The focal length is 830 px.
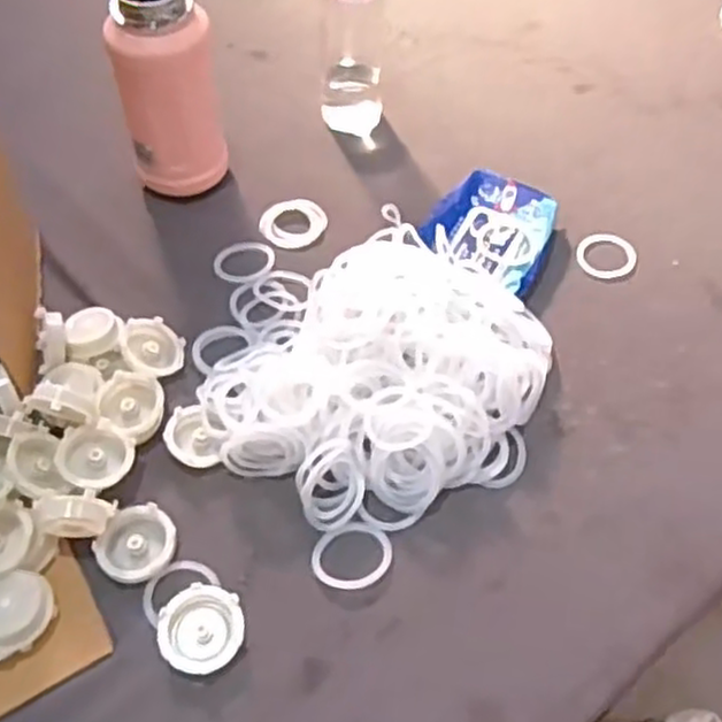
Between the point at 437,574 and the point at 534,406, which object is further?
the point at 534,406

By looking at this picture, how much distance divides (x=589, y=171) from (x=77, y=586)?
2.189 feet

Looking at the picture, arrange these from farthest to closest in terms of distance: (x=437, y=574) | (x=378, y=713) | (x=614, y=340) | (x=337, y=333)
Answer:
(x=614, y=340) → (x=337, y=333) → (x=437, y=574) → (x=378, y=713)

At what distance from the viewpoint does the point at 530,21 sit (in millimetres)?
1124

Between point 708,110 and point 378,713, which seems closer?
point 378,713

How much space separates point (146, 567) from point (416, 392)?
0.820 ft

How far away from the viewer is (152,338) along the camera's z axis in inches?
29.20

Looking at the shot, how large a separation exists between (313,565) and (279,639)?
0.060m

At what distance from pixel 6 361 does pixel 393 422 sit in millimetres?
316

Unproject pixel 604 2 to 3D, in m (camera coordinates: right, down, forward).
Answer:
(0.339, -0.500, 1.151)

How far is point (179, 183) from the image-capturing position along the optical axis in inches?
33.73

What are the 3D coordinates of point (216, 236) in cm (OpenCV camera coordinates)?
(-14.9, -12.8, 84.9)

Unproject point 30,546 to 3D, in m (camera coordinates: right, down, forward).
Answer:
(-0.246, 0.138, 0.618)

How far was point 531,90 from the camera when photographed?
3.344 feet

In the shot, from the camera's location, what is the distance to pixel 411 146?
0.946m

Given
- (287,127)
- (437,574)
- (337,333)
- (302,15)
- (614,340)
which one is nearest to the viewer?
(437,574)

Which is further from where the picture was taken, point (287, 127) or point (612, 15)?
point (612, 15)

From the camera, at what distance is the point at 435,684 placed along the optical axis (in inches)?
23.09

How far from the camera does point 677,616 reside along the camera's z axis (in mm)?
623

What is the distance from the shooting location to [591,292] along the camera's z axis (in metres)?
0.814

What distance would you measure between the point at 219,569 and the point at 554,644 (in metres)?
0.251

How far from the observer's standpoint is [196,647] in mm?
589

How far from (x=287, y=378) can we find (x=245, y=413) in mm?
45
